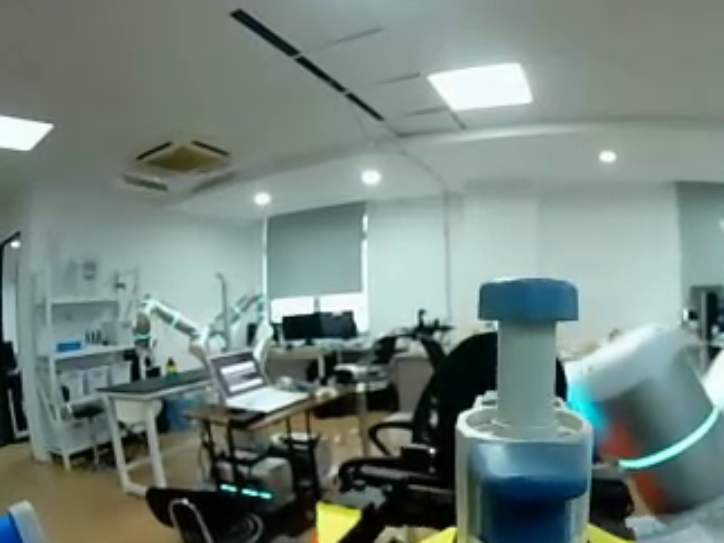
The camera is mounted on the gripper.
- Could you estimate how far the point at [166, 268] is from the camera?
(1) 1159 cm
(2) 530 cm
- (2)
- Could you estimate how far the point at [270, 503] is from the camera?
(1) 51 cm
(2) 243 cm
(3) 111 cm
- (2)
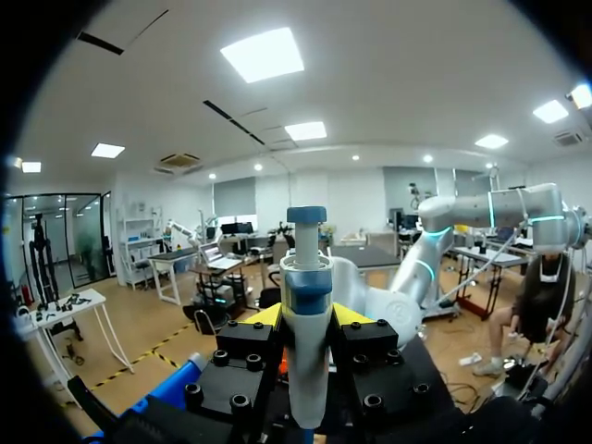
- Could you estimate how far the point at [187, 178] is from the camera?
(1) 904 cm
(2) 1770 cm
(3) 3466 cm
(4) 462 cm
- (4)
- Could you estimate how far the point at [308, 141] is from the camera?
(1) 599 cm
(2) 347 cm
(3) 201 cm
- (2)
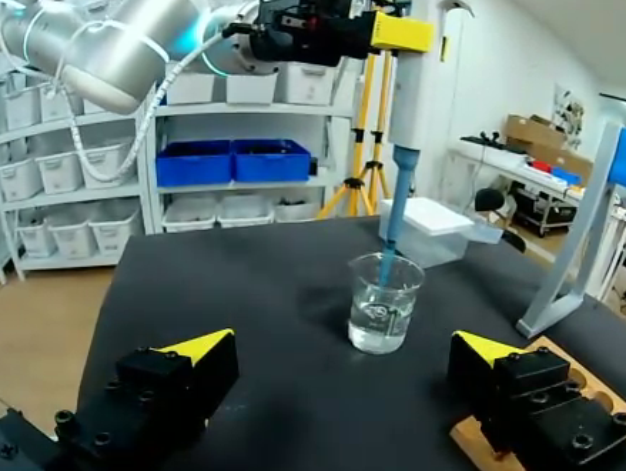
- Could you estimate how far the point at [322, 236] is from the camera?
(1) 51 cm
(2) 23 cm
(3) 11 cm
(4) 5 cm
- (1)
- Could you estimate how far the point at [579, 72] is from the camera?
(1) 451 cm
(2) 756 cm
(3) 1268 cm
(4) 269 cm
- (4)
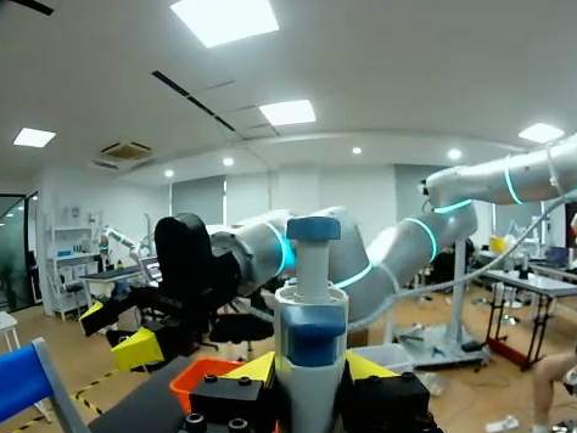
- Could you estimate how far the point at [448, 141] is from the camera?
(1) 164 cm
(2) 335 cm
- (2)
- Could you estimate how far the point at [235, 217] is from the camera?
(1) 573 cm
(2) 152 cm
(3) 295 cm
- (1)
